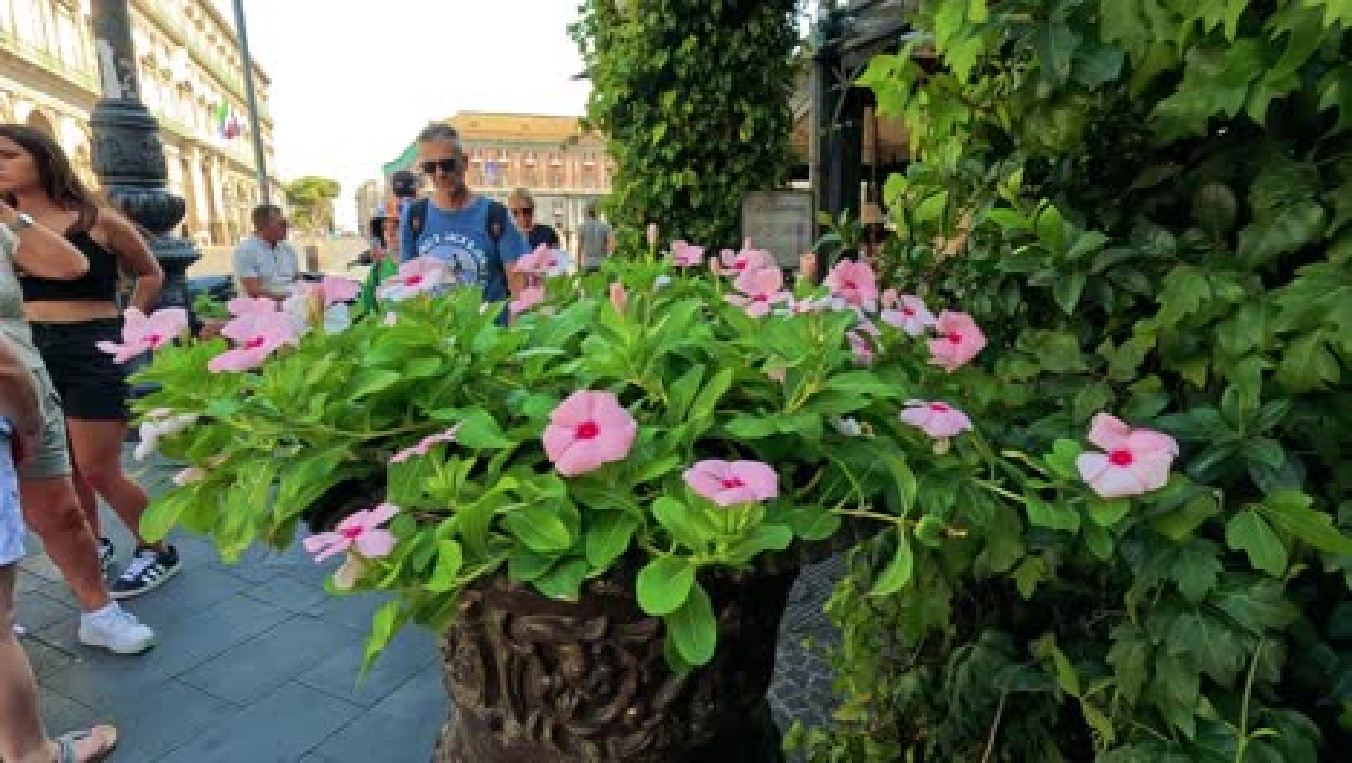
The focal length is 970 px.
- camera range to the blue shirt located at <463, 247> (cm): 376
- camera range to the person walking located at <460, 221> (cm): 380
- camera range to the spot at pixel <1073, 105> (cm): 157
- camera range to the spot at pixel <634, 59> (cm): 427
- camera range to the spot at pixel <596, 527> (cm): 134
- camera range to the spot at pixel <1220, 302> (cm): 147
